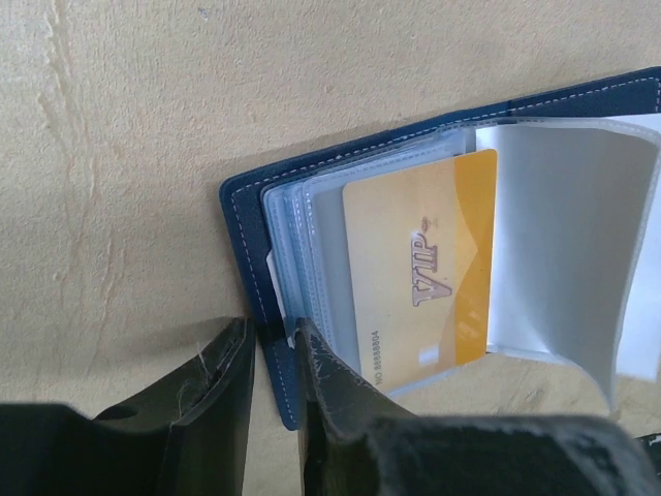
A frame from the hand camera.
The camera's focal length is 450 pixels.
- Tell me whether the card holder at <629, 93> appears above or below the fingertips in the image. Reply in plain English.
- In the image, the card holder at <629, 93> is above the fingertips.
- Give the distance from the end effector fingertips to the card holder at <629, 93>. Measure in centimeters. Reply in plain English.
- It's 15.4 cm.
